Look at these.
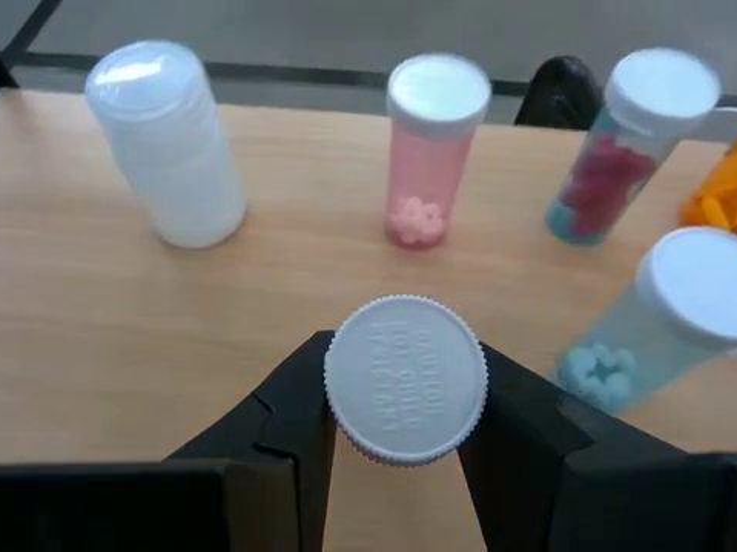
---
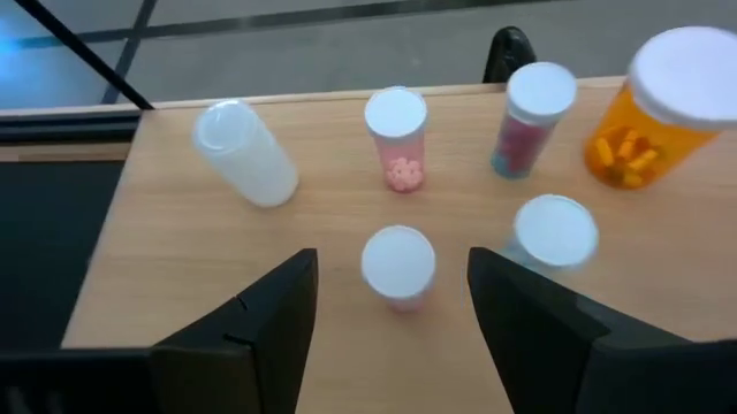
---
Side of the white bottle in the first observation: left.
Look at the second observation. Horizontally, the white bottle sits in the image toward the left.
